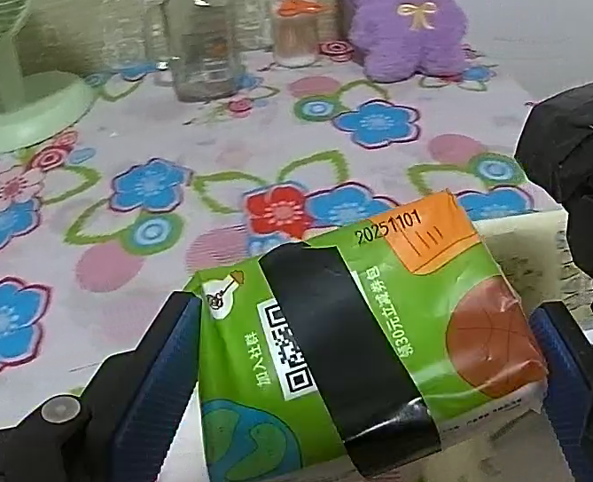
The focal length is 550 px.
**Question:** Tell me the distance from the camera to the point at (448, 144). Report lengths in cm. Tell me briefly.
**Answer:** Estimated at 47.3 cm.

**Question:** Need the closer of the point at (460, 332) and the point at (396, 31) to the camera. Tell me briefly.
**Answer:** It looks like the point at (460, 332) is nearer.

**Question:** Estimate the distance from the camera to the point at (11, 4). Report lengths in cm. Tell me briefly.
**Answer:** Close to 42.8 cm.

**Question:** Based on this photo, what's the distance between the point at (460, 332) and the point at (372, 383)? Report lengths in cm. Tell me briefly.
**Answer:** Roughly 2.1 cm in a straight line.

